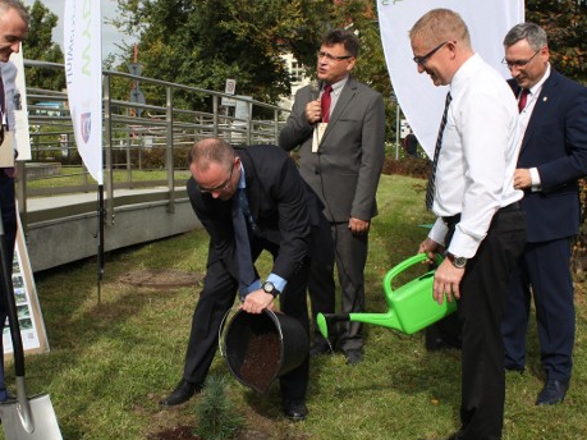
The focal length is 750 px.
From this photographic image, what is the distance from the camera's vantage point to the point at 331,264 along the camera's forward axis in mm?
4551

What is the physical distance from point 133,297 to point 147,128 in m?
4.07

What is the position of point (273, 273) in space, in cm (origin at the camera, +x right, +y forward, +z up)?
(-10, 364, -26)

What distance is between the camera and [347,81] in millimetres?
4739

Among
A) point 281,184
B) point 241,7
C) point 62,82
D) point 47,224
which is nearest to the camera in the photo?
point 281,184

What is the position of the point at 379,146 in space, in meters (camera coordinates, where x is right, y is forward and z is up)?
(0.53, 4.71, 0.46)

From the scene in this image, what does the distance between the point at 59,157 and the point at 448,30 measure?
684 cm

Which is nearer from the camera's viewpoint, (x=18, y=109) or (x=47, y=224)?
(x=18, y=109)

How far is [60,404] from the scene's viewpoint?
391 centimetres

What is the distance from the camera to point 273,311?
11.4 ft

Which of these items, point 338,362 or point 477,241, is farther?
point 338,362

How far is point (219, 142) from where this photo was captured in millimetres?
3220

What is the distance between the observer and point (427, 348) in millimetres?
5154

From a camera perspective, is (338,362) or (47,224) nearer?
(338,362)

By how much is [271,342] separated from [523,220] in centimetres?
136

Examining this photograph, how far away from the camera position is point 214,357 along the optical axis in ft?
14.7

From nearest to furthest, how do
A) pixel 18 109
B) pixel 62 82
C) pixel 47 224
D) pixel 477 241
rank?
pixel 477 241, pixel 18 109, pixel 47 224, pixel 62 82

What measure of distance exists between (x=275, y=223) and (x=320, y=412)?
40.9 inches

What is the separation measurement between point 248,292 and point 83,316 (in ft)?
8.16

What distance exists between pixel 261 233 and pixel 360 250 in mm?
1201

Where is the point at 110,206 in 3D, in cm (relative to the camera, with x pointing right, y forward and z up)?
(-182, 742, 13)

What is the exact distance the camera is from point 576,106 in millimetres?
4162

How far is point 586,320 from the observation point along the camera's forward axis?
6041 mm
